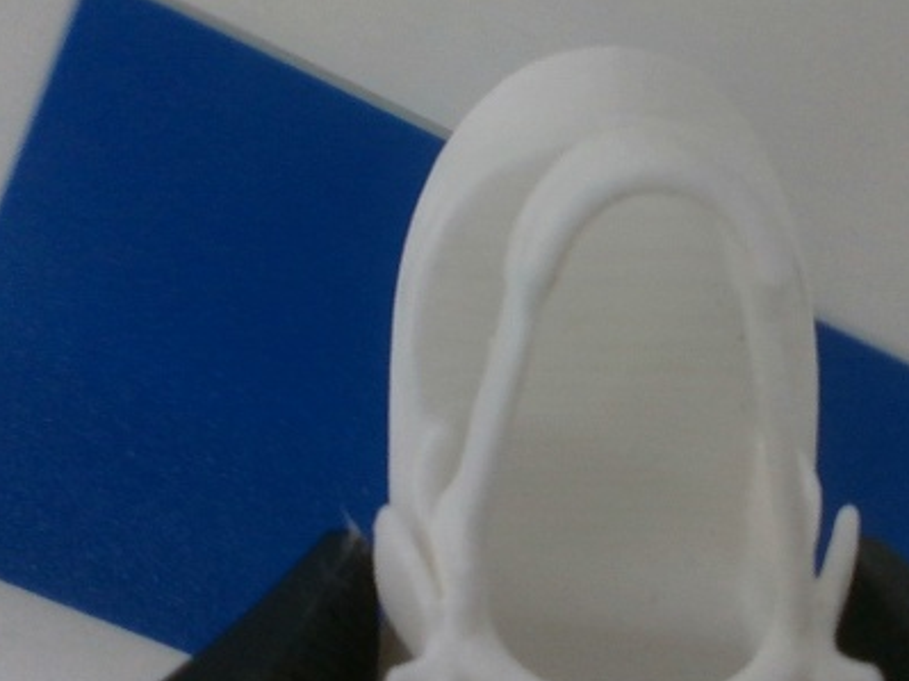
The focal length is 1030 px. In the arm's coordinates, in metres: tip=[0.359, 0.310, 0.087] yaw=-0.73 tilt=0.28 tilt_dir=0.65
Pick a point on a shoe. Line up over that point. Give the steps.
Shoe: pixel (609, 413)
Going straight down, the gripper lands at: (593, 607)
Offset right in the picture ≈ 0.003 m
Offset up in the picture ≈ 0.021 m
Picture right, in the arm's axes = (cos(yaw), sin(yaw)) = (cos(-0.73), sin(-0.73)) = (0.745, -0.667)
Picture up, in the arm's axes = (-sin(yaw), cos(yaw)) = (0.667, 0.745)
Move = offset right · picture right + offset up · picture up = 0.003 · (0.745, -0.667) + 0.021 · (0.667, 0.745) = (0.016, 0.014) m
Target = tip + move = (0.359, 0.310) + (0.016, 0.014) = (0.375, 0.324) m
Distance to move = √(0.016² + 0.014²) = 0.021 m
Already lined up (within 0.02 m)? 0.021 ≥ 0.02, so no
